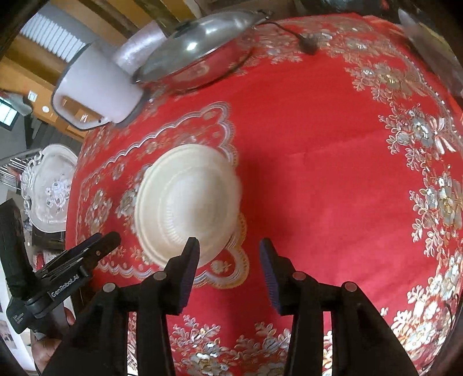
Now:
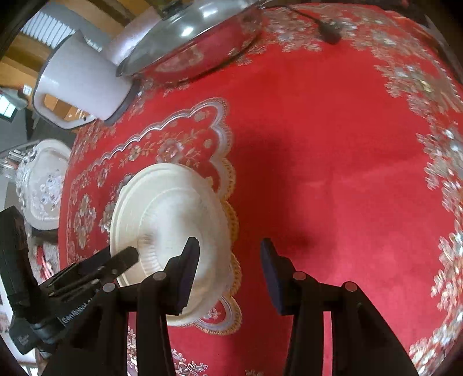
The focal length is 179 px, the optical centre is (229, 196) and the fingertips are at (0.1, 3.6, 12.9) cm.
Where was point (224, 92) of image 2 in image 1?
[227, 98]
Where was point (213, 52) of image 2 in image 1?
[217, 66]
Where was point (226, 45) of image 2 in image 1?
[227, 60]
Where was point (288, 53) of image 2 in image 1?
[275, 65]
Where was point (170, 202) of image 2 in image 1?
[189, 179]
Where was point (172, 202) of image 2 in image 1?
[190, 178]
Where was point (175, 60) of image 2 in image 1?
[186, 72]
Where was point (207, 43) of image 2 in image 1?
[212, 59]
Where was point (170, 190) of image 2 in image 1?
[190, 168]
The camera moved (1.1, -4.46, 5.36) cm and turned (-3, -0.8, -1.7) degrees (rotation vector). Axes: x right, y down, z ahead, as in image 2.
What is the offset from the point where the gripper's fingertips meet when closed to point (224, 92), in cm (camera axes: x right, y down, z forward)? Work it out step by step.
Match in image 1: (227, 98)
Lens distortion: too large to triangulate
Depth by eye ≈ 20.0 cm
Right of the camera ≈ -0.6 cm
Down from the camera ≈ -13.2 cm
Offset = (right, down, depth) - fingertips = (-0.6, -13.2, 20.0) - (0.1, 3.6, 12.9) = (-0.7, -16.8, 7.1) cm
Between the fingers? no
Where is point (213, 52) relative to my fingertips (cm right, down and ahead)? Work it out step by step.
Match in image 1: (217, 66)
Lens distortion: too large to triangulate
Depth by eye ≈ 17.4 cm
Right of the camera ≈ -2.0 cm
Down from the camera ≈ -18.5 cm
Offset = (right, down, depth) - fingertips = (-2.0, -18.5, 17.4) - (0.1, 3.6, 12.9) = (-2.1, -22.1, 4.5) cm
Between the fingers? no
